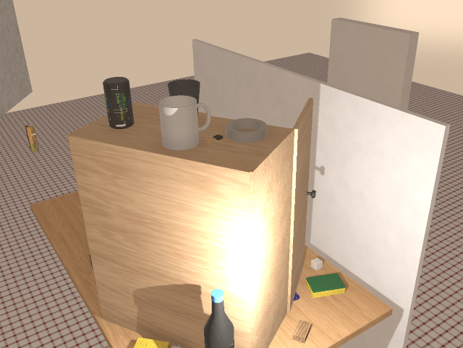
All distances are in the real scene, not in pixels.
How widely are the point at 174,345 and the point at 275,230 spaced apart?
18.58 inches

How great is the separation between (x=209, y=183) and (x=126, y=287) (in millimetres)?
494

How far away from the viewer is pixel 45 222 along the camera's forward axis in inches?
79.47

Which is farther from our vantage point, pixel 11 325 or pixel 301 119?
pixel 11 325

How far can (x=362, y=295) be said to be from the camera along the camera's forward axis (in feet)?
5.22

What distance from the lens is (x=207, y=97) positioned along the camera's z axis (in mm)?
2329

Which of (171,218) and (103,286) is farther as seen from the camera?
(103,286)

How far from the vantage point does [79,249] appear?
1847 millimetres

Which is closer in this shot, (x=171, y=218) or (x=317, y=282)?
(x=171, y=218)

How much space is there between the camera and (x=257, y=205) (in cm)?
109.6

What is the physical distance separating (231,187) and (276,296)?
0.47 metres

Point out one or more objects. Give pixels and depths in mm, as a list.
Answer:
- mug [181,122]: 1109 mm
- bottle [218,325]: 1187 mm

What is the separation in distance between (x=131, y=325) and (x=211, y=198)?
592mm

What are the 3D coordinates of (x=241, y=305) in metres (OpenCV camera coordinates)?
(0.024, 0.328, 1.216)

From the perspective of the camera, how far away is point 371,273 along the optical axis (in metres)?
1.69

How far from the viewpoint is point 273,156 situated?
3.729 feet

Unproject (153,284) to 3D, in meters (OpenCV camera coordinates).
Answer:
(-0.216, 0.303, 1.336)

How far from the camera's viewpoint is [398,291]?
5.266 ft
